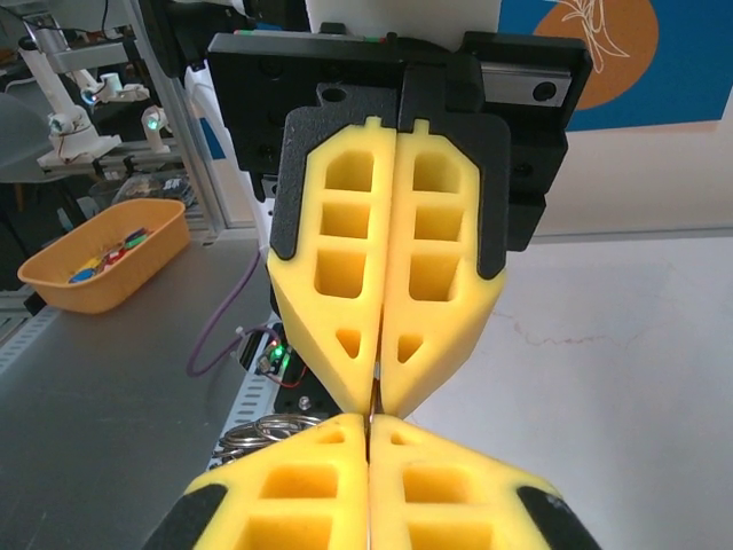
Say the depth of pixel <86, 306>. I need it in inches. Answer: Estimated at 25.0 inches.
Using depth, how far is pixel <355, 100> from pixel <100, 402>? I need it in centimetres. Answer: It's about 54.1 centimetres.
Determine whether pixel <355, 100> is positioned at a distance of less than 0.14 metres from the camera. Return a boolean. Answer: True
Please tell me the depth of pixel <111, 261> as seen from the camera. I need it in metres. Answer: Somewhere near 0.749 metres.
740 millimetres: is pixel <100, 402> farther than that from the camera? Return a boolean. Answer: False
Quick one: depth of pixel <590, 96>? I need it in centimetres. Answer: Maybe 62.5 centimetres.
